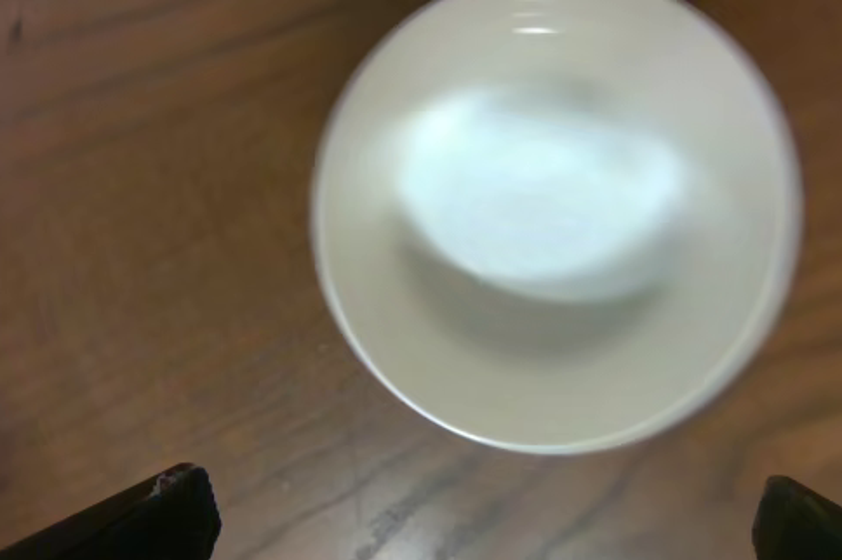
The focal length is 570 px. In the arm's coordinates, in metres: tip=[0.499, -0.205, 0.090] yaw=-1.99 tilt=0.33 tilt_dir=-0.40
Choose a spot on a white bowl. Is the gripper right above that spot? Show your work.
White bowl: pixel (557, 348)
Spot straight below the gripper: (479, 408)
Error right in the picture ≈ 0.024 m
Error up in the picture ≈ 0.014 m
Picture right, in the arm's axes = (cos(yaw), sin(yaw)) = (cos(-1.99), sin(-1.99)) = (-0.407, -0.913)
Picture up, in the arm's axes = (-sin(yaw), cos(yaw)) = (0.913, -0.407)
Move = error right × picture right + error up × picture up = 0.024 × (-0.407, -0.913) + 0.014 × (0.913, -0.407) = (0.003, -0.028) m
Target = tip + move = (0.499, -0.205) + (0.003, -0.028) = (0.502, -0.233) m
Length of the move = √(0.003² + (-0.028)²) = 0.028 m
Lined up (within 0.02 m)? 0.028 ≥ 0.02, so no
